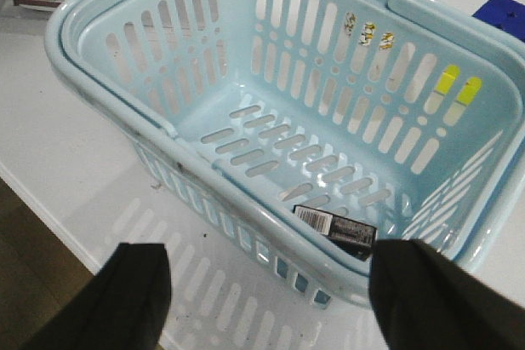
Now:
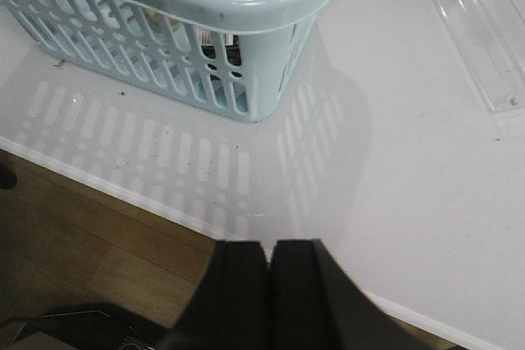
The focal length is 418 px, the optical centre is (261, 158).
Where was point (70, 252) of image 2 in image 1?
hidden
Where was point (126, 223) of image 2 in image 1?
hidden
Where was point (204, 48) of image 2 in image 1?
hidden
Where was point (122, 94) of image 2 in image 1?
[205, 235]
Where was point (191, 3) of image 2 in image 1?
[312, 265]
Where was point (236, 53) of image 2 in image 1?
hidden
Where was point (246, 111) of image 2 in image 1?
[321, 302]
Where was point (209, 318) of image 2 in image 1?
on the gripper
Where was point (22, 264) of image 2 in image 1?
[50, 301]
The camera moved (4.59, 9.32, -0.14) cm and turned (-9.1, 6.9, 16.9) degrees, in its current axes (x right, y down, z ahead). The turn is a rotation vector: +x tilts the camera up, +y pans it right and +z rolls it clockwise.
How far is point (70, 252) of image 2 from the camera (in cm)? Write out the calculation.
Match in image 1: hidden, so can't triangulate
Depth ≈ 114.6 cm
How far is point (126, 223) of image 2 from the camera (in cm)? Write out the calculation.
Match in image 1: hidden, so can't triangulate
Depth ≈ 117.6 cm
